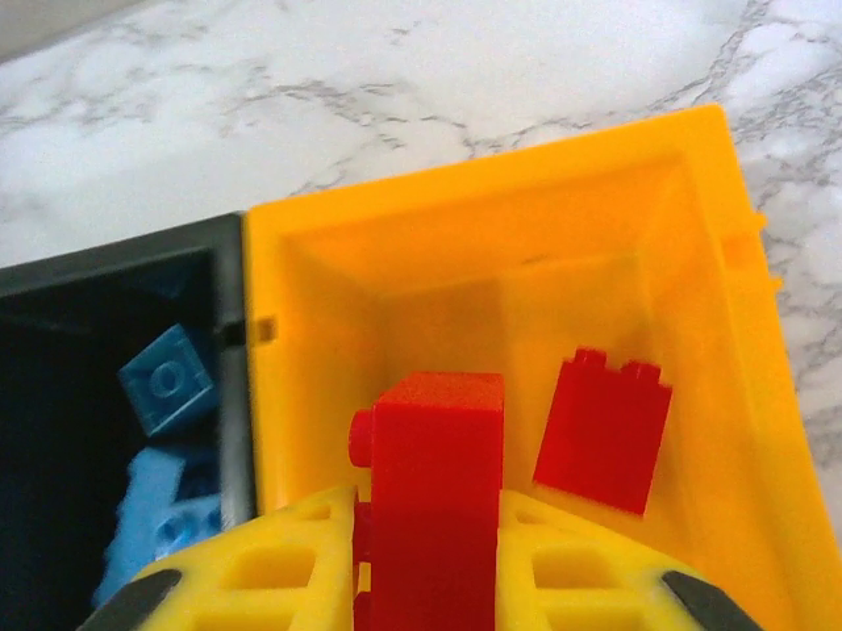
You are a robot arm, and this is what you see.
If the red lego located at x=603, y=433 marks the destination, how far should the yellow bin located at x=612, y=239 travel left/right, up/down and forward/back as the camera sees it?
Answer:
0.4 inches left / 2.3 inches down / 0.8 inches back
Is the width of the red lego located at x=603, y=433 shorter than 2 inches? Return a boolean.
Answer:
true
